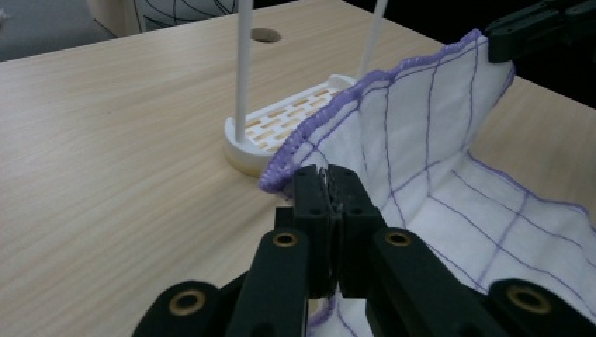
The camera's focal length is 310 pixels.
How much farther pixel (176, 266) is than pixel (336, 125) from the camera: three centimetres.
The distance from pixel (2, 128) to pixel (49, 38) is one hundred seventy-four centimetres.
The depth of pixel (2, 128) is twenty-four centimetres.
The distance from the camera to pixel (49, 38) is one hundred fifty-two centimetres.
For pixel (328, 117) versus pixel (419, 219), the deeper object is pixel (419, 219).
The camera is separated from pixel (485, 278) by twenty-one centimetres.
